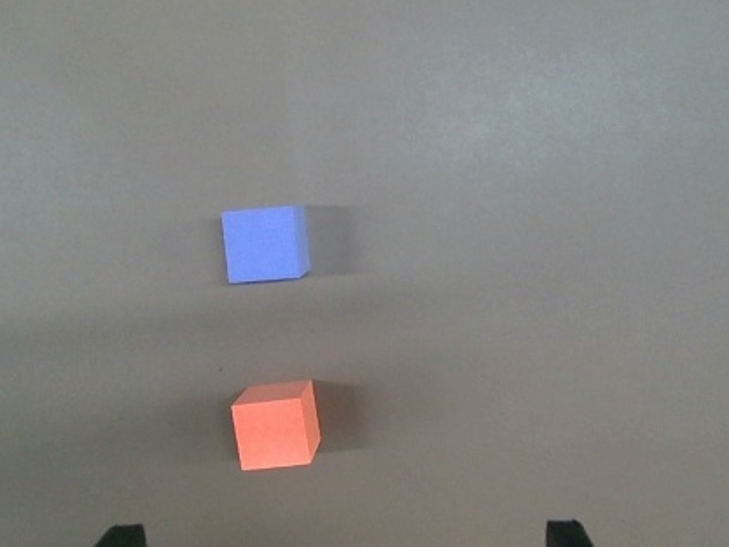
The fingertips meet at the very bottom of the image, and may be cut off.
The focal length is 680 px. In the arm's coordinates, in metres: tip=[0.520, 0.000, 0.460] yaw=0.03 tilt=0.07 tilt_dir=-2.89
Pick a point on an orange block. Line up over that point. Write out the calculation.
Orange block: at (273, 415)
Going straight down, the gripper lands at: (410, 286)
Gap right in the image ≈ -0.118 m
Gap up in the image ≈ -0.105 m
Image right, in the arm's axes = (cos(yaw), sin(yaw)) = (cos(0.03), sin(0.03)) = (1.000, 0.030)
Image up, in the arm's axes = (-sin(yaw), cos(yaw)) = (-0.030, 1.000)
Move = gap right · image right + gap up · image up = -0.118 · (1.000, 0.030) + (-0.105) · (-0.030, 1.000) = (-0.115, -0.109) m
New position = tip + move = (0.520, 0.000) + (-0.115, -0.109) = (0.405, -0.109) m
Length of the move = √((-0.115)² + (-0.109)²) = 0.158 m
Lined up already (within 0.02 m)? 0.158 ≥ 0.02, so no
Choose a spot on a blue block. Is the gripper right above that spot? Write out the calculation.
Blue block: at (266, 240)
Going straight down, the gripper lands at: (410, 286)
Gap right in the image ≈ -0.115 m
Gap up in the image ≈ 0.048 m
Image right, in the arm's axes = (cos(yaw), sin(yaw)) = (cos(0.03), sin(0.03)) = (1.000, 0.030)
Image up, in the arm's axes = (-sin(yaw), cos(yaw)) = (-0.030, 1.000)
Move = gap right · image right + gap up · image up = -0.115 · (1.000, 0.030) + 0.048 · (-0.030, 1.000) = (-0.116, 0.045) m
New position = tip + move = (0.520, 0.000) + (-0.116, 0.045) = (0.404, 0.045) m
Length of the move = √((-0.116)² + 0.045²) = 0.124 m
Lined up (within 0.02 m)? 0.124 ≥ 0.02, so no
